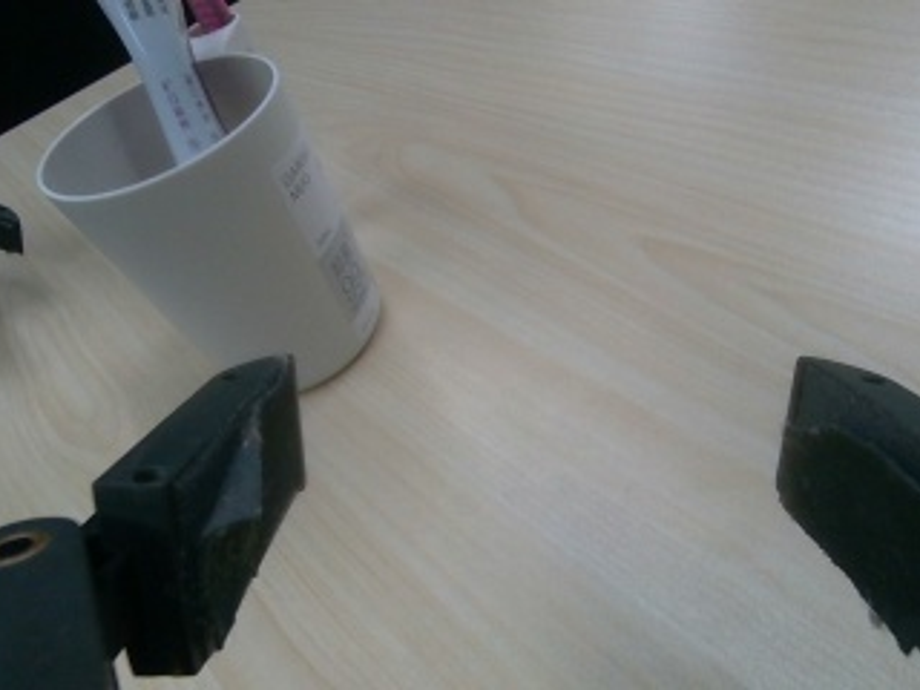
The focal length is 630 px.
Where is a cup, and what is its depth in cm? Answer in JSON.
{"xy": [219, 240], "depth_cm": 18.0}
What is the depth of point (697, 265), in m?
0.231
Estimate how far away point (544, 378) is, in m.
0.214
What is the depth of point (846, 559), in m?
0.084
